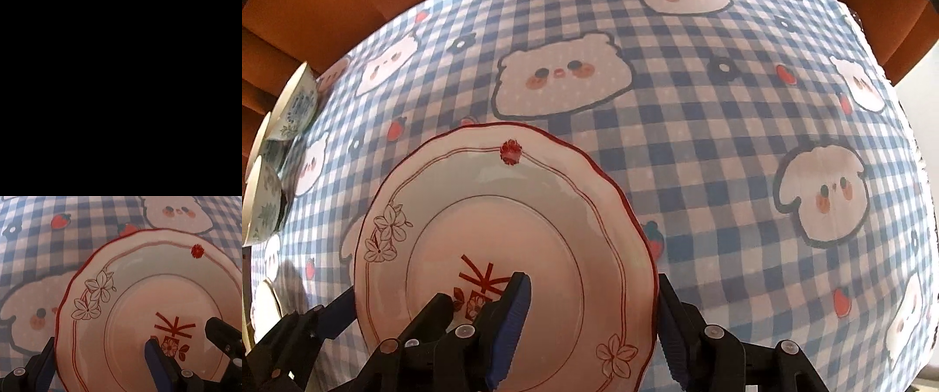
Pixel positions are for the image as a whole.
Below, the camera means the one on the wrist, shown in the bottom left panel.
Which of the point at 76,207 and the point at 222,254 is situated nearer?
the point at 222,254

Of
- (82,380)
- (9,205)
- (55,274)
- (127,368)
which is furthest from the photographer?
(9,205)

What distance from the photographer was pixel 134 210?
6.79 inches

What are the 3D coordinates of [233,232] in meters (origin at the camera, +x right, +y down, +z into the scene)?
(0.169, -0.091, 0.185)

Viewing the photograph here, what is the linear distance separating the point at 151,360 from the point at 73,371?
50 mm

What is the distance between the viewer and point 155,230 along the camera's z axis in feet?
0.405

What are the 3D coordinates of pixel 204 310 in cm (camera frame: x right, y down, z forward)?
(7.6, 1.4, 13.3)

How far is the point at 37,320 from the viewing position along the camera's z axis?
0.128 m

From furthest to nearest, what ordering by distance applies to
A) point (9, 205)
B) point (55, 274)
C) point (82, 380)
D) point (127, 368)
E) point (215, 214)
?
point (215, 214)
point (9, 205)
point (55, 274)
point (127, 368)
point (82, 380)

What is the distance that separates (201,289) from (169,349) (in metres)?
0.061

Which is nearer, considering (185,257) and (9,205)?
(185,257)

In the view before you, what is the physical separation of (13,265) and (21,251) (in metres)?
0.018

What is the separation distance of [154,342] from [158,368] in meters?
0.024

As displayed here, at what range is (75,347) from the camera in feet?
0.318

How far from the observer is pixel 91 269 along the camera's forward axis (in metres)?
0.111

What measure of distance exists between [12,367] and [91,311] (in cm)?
9.5

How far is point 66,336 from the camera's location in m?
0.097

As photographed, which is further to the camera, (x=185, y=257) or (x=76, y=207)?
(x=76, y=207)

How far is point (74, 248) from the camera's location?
0.151 meters

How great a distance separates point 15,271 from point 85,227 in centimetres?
8.7

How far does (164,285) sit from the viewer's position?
134 mm

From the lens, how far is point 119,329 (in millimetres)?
122

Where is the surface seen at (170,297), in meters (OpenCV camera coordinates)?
(0.042, 0.003, 0.133)
